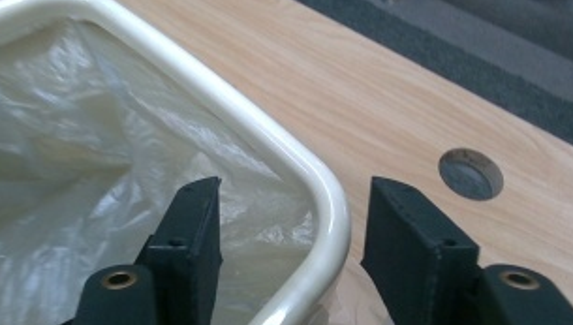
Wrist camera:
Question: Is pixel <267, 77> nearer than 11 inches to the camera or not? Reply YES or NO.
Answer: NO.

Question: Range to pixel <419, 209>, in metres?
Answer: Roughly 0.086 metres.

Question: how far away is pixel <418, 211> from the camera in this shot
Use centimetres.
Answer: The depth is 8.5 centimetres.

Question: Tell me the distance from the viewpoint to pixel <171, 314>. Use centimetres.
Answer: Estimated at 7.0 centimetres.

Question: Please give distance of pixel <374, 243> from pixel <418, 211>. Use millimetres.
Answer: The distance is about 16 millimetres.

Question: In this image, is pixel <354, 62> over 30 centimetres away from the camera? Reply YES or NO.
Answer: YES.

